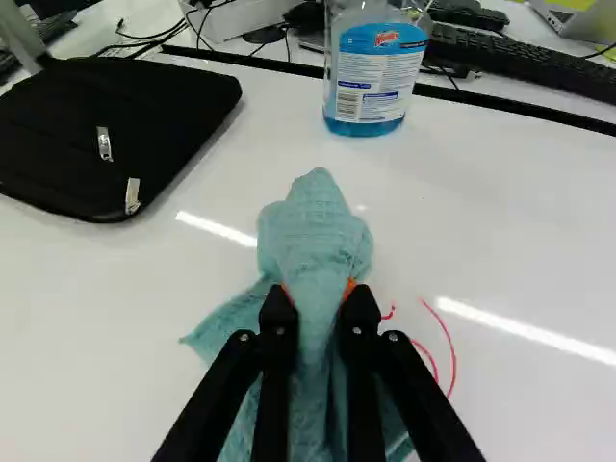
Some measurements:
Give the depth of the towel seen at 313,236 relative to the camera. Answer in m. Just the number.
0.172
Tell me how much more distant the black case seen at 107,135 is than the point at 288,296. Answer in m. Just the number.
0.093
Compute the depth of the point at 498,346 in camera coordinates. Answer in m. Just the number.
0.183
Let me know the depth of the point at 91,95. Answer in m. Just the number.
0.261
Depth to the point at 371,158, please. Answer in m. Just the number.
0.296
Say whether the point at 552,419 is located less than 0.37 m from the camera that shot this.
yes
